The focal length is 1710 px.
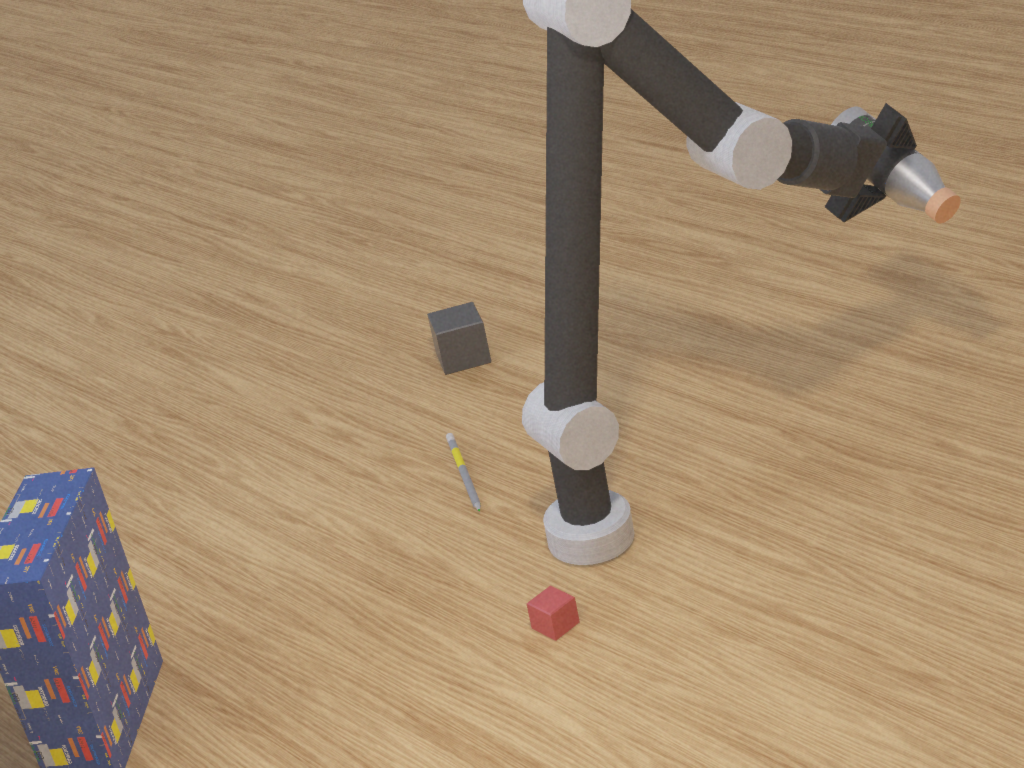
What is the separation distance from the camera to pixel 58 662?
1.33 metres

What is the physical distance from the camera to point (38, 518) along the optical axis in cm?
136.4

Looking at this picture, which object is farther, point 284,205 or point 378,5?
point 378,5

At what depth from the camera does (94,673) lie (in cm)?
136.9

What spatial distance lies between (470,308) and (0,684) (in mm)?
647

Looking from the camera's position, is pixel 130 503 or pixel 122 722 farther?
pixel 130 503

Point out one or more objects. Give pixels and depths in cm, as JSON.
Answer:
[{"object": "pen", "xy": [463, 471], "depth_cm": 169.1}]

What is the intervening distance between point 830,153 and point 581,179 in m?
0.23

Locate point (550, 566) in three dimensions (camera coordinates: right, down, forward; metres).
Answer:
(0.035, 0.165, 1.546)

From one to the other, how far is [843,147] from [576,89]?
0.27 metres

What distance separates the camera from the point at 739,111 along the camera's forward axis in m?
1.40

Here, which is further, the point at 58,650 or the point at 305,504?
the point at 305,504

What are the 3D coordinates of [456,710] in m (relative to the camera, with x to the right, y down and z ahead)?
(-0.045, 0.267, 1.400)

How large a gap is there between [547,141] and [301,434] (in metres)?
0.56

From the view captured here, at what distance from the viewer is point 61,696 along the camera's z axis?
53.09 inches

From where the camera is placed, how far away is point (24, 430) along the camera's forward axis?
1937 millimetres

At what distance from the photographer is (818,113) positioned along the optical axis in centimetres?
231.6

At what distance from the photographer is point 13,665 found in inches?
52.54
